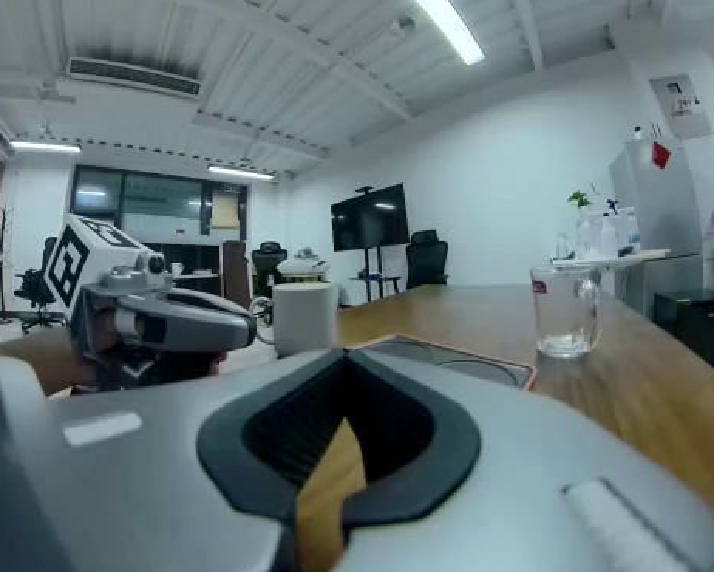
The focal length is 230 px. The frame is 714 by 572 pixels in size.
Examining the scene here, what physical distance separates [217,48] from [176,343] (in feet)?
9.23

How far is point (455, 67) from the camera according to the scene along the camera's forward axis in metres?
1.81

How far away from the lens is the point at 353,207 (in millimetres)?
3063

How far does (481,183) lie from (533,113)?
0.98 metres

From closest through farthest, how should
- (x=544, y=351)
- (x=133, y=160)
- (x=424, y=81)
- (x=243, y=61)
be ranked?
(x=544, y=351), (x=243, y=61), (x=424, y=81), (x=133, y=160)

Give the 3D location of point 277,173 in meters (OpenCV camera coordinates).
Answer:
(-1.739, -2.389, 4.473)

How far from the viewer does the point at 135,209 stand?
10.178 ft

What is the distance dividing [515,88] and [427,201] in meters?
1.72

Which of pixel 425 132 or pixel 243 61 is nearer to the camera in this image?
pixel 243 61

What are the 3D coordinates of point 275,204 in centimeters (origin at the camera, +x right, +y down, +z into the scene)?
(-174.6, -169.8, 458.4)

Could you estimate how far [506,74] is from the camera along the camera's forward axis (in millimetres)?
1737

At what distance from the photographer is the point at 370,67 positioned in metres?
1.85

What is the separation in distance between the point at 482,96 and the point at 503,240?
5.681ft

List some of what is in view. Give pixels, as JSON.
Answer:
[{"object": "white mug", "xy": [306, 316]}, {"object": "glass mug", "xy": [564, 311]}]

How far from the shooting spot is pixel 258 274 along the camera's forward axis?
3094mm

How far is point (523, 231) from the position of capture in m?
2.05

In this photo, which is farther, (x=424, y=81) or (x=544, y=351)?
(x=424, y=81)

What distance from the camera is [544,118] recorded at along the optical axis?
1631 mm
